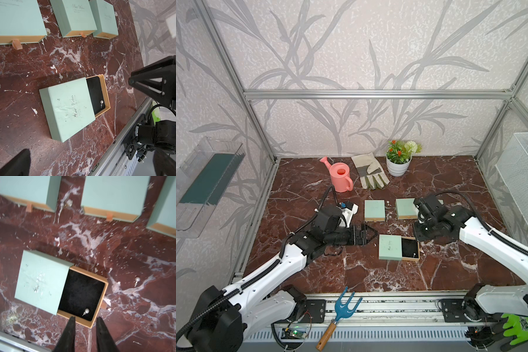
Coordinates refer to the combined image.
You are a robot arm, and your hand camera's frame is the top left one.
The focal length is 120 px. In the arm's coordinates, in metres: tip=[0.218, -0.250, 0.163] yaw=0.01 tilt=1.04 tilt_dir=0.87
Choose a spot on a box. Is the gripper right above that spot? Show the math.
Box: pixel (99, 94)
Where the gripper would land: (21, 136)
Offset right in the picture ~ 0.173 m
Offset up in the picture ~ 0.082 m
Picture right, in the arm's axes = (cos(yaw), sin(yaw)) = (cos(0.01), sin(0.01)) = (1.000, 0.010)
Picture up, in the arm's axes = (-sin(yaw), cos(yaw)) = (-0.010, 1.000)
Move = offset right * picture right + offset up * picture up = 0.173 * (1.000, 0.010) + 0.082 * (-0.010, 1.000) = (0.172, 0.084) m
Goal = tip + move = (0.218, -0.250) + (0.172, 0.084) = (0.390, -0.166) m
Length of the move = sqrt(0.172**2 + 0.084**2) = 0.191 m
Lined up (within 0.02 m)? 0.191 >= 0.02, so no
